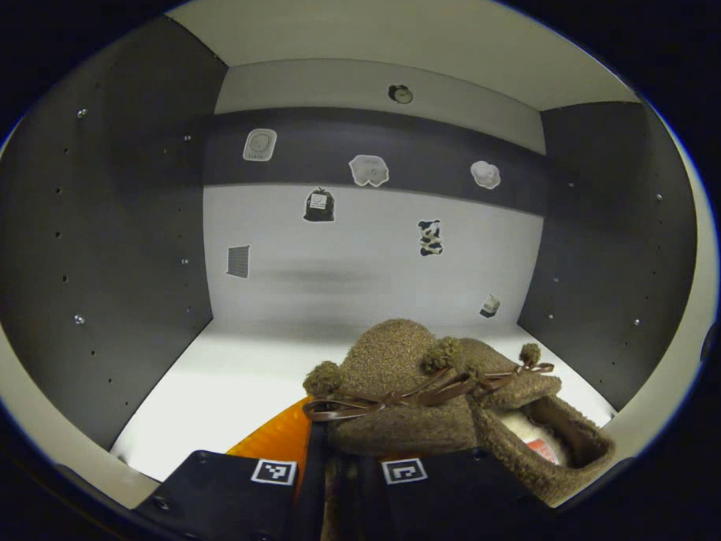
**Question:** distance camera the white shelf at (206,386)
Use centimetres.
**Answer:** That's 18.3 centimetres.

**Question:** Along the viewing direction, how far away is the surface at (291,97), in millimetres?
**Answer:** The surface at (291,97) sits about 222 millimetres away.

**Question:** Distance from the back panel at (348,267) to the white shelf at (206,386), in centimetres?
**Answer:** Roughly 22.5 centimetres.

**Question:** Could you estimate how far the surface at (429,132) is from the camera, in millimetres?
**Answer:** The camera is 262 millimetres from the surface at (429,132).

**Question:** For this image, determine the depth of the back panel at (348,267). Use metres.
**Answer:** Roughly 0.315 metres.

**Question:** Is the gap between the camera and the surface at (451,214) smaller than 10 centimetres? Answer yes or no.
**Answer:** no

